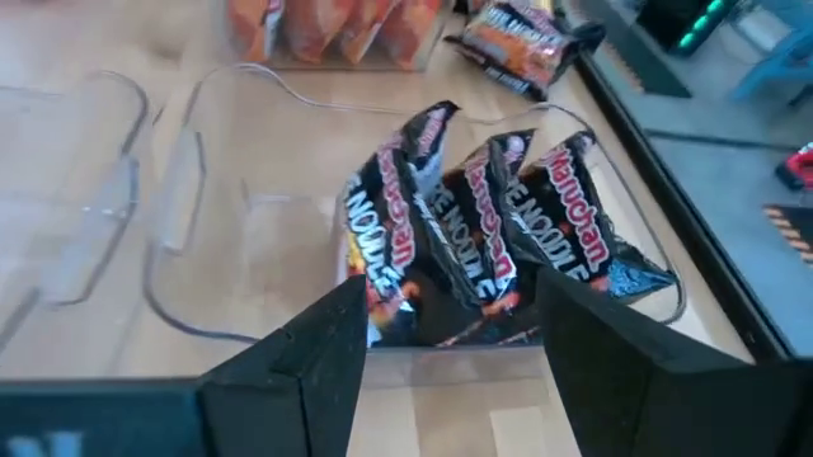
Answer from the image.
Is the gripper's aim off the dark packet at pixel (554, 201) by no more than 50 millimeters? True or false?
false
